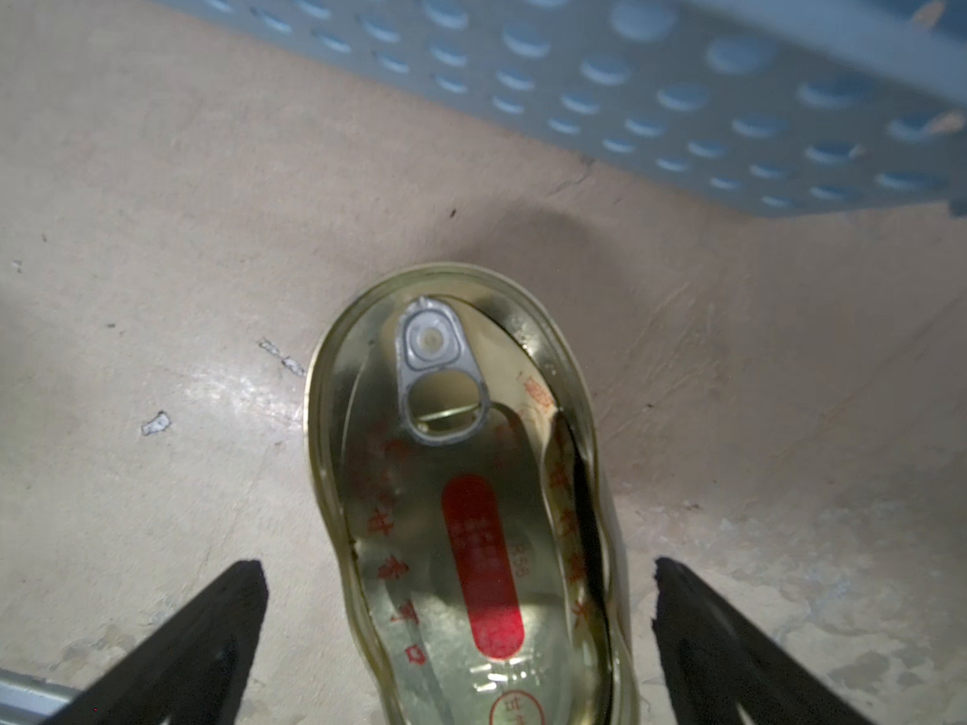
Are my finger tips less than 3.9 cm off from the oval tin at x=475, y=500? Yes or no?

yes

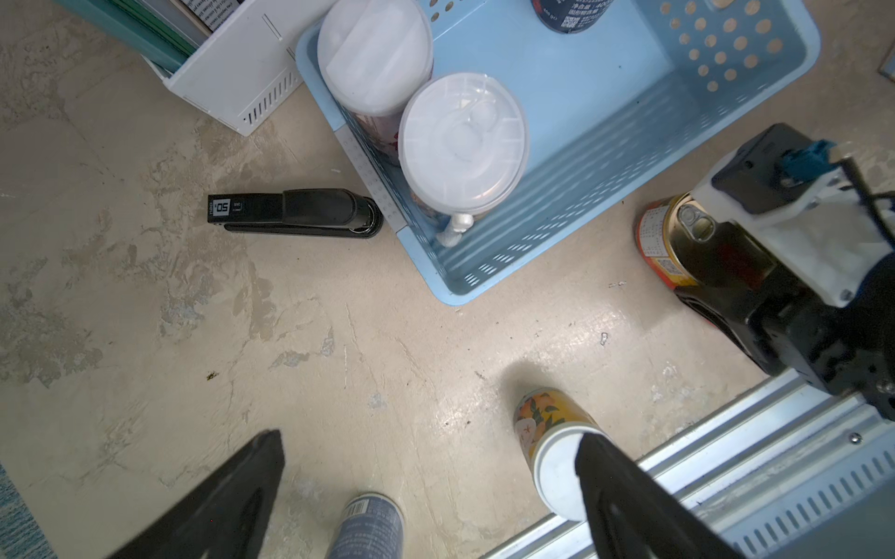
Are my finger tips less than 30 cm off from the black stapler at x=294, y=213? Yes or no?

yes

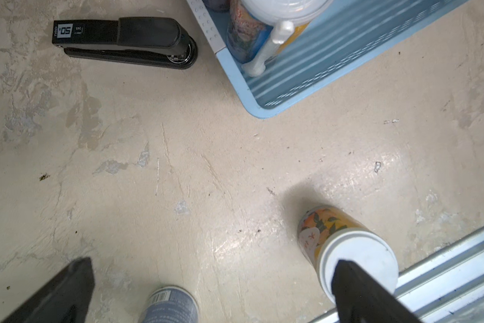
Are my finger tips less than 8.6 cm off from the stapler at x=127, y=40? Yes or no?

no

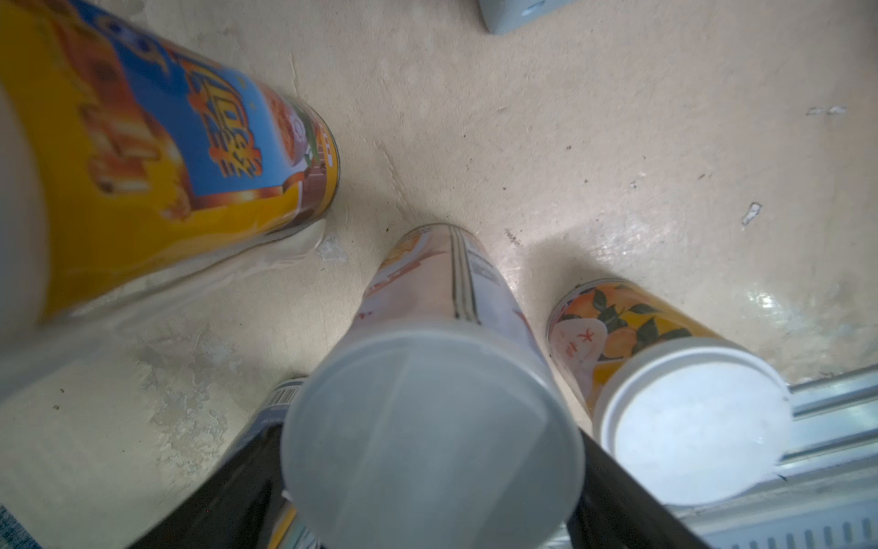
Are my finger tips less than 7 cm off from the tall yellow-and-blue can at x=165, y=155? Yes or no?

no

